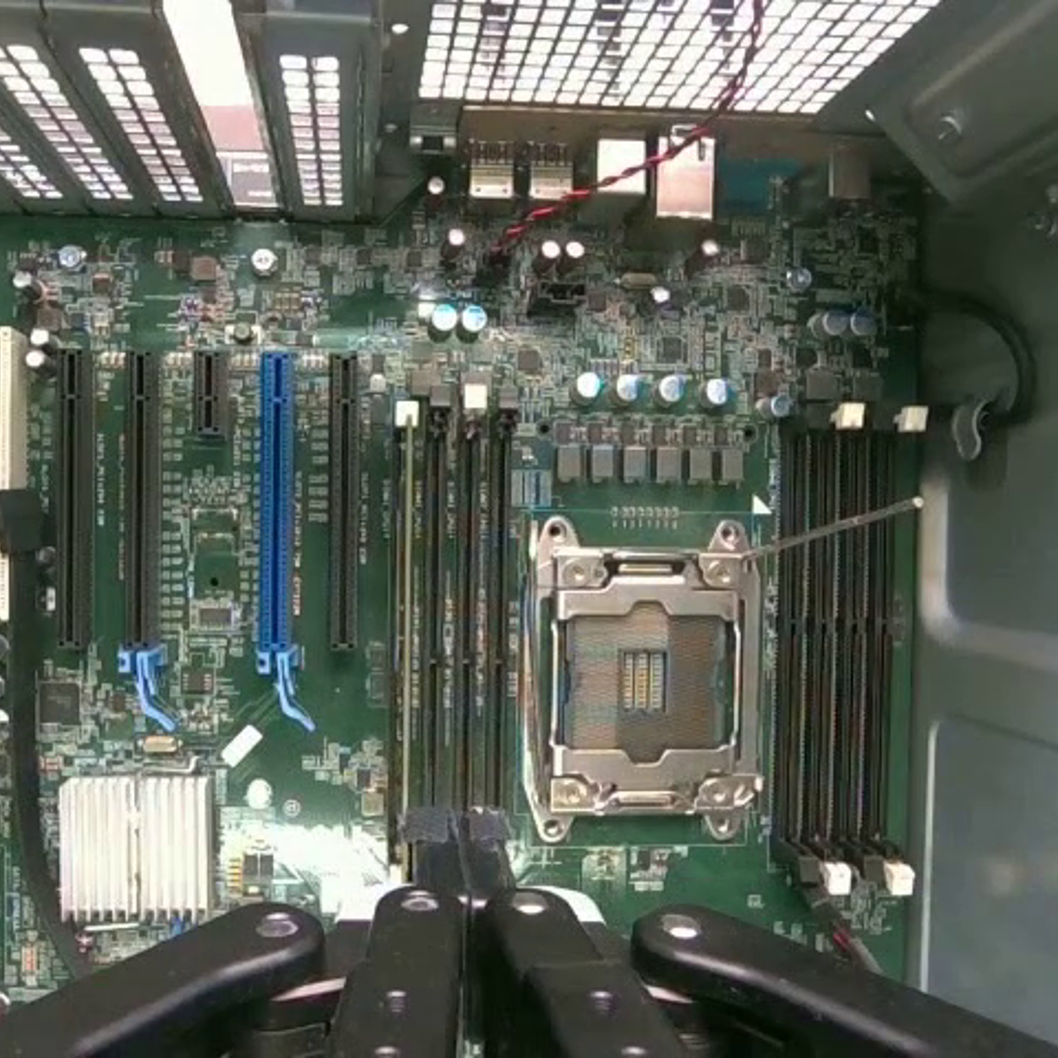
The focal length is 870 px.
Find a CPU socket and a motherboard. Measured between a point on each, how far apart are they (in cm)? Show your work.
CPU socket: pixel (642, 638), depth ≈ 27.4 cm
Motherboard: pixel (413, 494), depth ≈ 27.0 cm
Difference in the image plane ≈ 8.5 cm
Depth difference = 27.4 − 27.0 = 0.4 cm
Straight-line distance = √(difference in the image plane² + depth difference²) = √(8.5² + 0.4²) = 8.5 cm
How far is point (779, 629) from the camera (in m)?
0.28
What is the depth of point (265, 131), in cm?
20.8
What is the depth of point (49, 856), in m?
0.27
